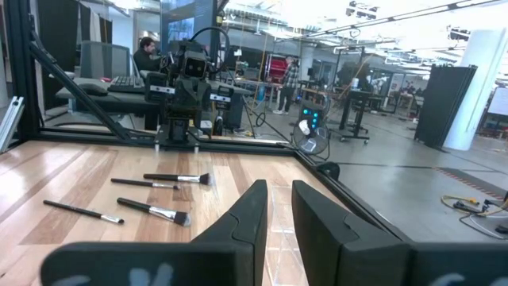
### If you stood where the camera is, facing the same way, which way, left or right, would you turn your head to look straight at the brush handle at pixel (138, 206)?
left

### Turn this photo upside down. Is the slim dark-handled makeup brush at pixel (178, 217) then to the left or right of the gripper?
right

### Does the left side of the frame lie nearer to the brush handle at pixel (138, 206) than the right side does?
yes

